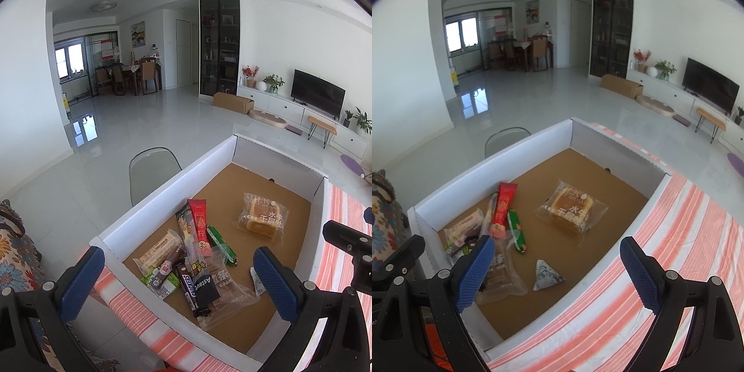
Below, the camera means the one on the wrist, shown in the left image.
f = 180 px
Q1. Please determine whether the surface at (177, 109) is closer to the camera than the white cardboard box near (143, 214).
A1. Nope.

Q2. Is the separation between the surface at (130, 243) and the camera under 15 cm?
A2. Nope.

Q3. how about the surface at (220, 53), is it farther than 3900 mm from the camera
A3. Nope.

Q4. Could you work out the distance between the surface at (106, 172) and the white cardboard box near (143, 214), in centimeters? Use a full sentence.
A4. The white cardboard box near (143, 214) lies at a distance from the surface at (106, 172) of about 129.1 cm.

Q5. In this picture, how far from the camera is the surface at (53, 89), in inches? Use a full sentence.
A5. The camera is separated from the surface at (53, 89) by 43.6 in.

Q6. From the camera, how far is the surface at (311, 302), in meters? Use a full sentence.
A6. The surface at (311, 302) is at a depth of 0.046 m.

